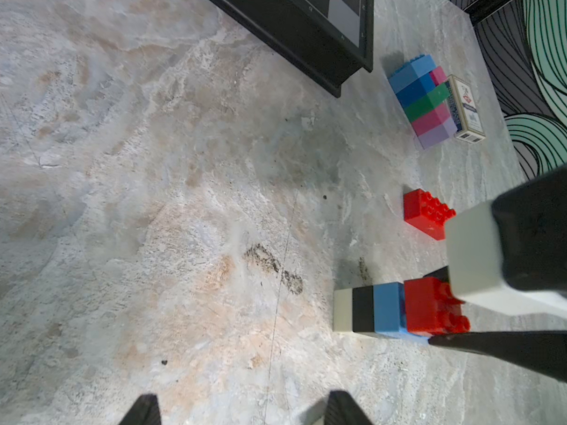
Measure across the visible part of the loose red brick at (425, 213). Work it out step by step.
Physical size ~ 3.7 cm
Edges: (417, 228), (435, 197)
Size in the image = sqrt((435 - 417)**2 + (228 - 197)**2) = 36 px
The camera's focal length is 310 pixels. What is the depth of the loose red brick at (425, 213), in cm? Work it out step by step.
Depth = focal length * physical size / size in the image = 310 * 3.7 / 36 = 31.9 cm
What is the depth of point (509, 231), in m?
0.115
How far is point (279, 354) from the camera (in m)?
0.219
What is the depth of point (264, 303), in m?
0.222
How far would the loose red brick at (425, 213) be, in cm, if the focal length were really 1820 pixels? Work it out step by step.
Depth = focal length * physical size / size in the image = 1820 * 3.7 / 36 = 187.1 cm
